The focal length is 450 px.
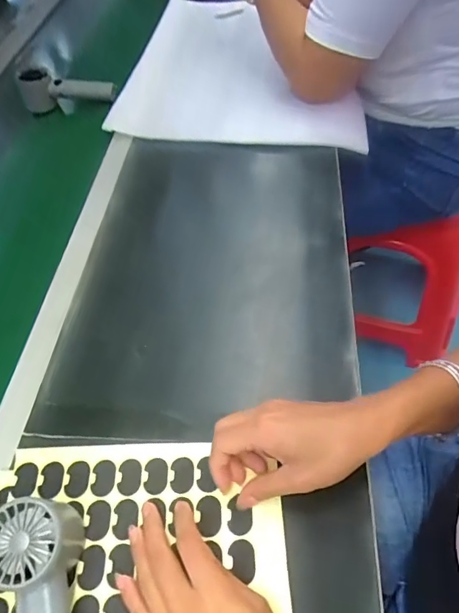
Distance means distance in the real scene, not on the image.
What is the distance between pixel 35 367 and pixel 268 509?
0.864ft

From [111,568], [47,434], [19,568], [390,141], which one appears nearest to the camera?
[19,568]

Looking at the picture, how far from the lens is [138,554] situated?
0.324 meters

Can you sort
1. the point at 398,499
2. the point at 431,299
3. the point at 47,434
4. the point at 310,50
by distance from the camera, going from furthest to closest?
the point at 431,299
the point at 310,50
the point at 398,499
the point at 47,434

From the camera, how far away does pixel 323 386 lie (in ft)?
1.387

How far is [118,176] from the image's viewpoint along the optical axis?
2.033 ft

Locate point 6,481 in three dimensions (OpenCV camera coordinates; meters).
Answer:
(-0.186, 0.146, 0.372)

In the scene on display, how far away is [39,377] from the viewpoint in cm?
43.8

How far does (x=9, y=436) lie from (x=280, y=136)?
721 millimetres

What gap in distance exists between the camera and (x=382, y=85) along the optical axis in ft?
2.394

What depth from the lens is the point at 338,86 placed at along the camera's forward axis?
0.729m

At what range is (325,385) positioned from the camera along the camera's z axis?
423 millimetres

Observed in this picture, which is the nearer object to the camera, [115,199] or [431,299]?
[115,199]

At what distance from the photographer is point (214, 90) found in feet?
2.893

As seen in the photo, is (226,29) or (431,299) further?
(431,299)

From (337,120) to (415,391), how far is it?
1.830 feet

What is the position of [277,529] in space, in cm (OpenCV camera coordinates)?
(3.6, 16.7, 33.4)

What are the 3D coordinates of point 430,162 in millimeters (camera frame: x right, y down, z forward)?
(339, -242, 752)

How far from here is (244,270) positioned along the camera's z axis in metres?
0.514

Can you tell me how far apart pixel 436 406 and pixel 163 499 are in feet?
0.742

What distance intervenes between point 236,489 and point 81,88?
68.5 cm

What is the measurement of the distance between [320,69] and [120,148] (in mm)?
329

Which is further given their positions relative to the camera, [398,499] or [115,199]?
[115,199]
